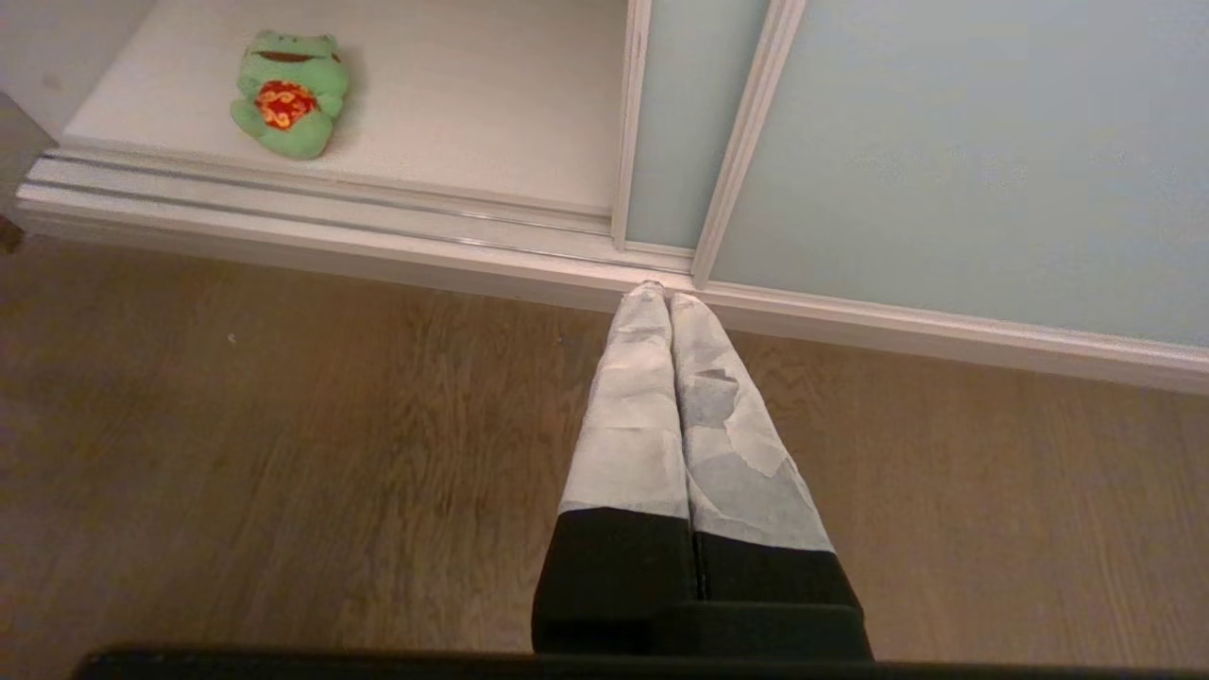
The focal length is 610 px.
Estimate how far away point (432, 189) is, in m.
0.763
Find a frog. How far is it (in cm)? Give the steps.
Position in the image: (291, 83)
Opposite edges: (276, 152), (303, 36)
Size in pixels = √((303 - 276)² + (152 - 36)²) = 119 px
Actual size ≈ 15.2 cm
Distance = focal length · actual size / size in pixels = 610 · 15.2 / 119 = 77.9 cm
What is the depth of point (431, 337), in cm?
75.8
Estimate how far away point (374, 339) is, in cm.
75.2
